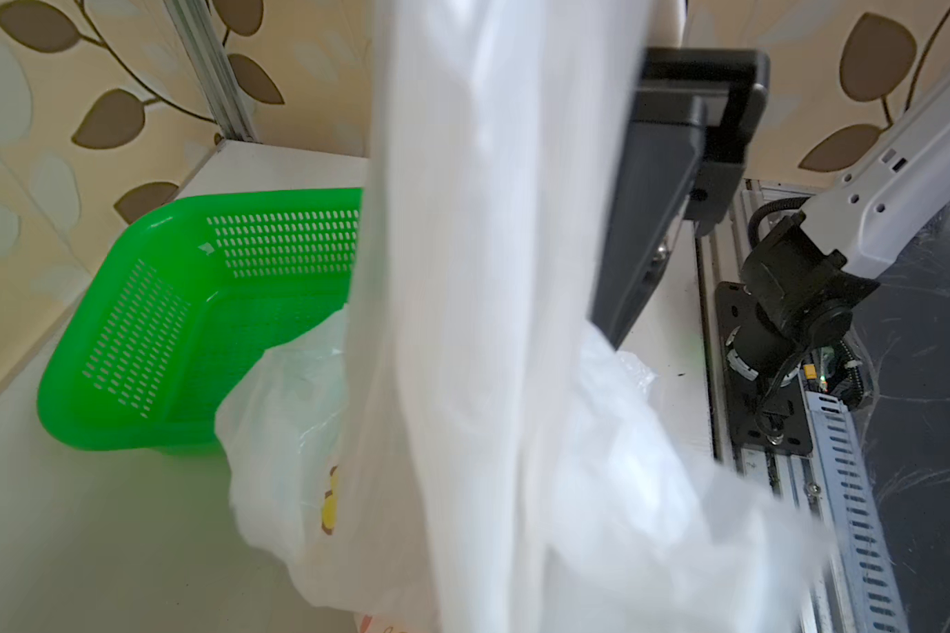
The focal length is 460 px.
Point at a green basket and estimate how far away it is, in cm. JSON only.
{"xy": [224, 273], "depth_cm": 51.6}
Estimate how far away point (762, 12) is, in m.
0.519
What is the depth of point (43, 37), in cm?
48.0
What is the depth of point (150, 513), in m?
0.395
